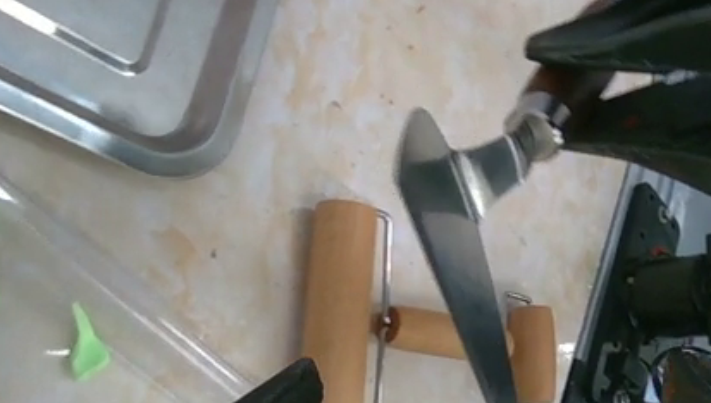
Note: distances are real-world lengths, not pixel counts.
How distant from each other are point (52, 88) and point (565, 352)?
35.0cm

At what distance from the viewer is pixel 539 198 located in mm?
506

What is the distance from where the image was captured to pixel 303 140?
385 mm

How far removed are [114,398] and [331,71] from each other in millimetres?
193

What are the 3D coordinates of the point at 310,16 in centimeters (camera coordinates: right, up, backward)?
(-2.0, 9.3, -40.1)

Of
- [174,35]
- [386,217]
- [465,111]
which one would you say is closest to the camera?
[174,35]

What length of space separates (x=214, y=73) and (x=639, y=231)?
0.368m

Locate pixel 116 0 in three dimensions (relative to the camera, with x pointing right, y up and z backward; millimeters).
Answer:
(-94, 80, -336)

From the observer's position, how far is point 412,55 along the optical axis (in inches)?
17.60

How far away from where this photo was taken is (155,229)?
327 mm

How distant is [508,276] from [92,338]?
0.855 feet

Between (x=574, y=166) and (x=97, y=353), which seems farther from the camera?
(x=574, y=166)

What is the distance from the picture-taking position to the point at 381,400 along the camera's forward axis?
1.264ft

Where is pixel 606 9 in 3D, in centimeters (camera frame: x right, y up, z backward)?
(8.2, 6.3, -23.7)

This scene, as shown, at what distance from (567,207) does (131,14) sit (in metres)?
0.316

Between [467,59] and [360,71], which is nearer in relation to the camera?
[360,71]

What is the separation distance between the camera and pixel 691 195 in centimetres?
64.8

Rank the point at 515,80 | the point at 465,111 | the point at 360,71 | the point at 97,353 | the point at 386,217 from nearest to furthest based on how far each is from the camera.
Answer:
1. the point at 97,353
2. the point at 386,217
3. the point at 360,71
4. the point at 465,111
5. the point at 515,80

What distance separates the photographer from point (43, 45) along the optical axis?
0.313 meters

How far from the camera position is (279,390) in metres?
0.123

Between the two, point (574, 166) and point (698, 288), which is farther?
point (574, 166)

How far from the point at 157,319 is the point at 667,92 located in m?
0.217

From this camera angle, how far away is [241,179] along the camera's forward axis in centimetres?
35.8
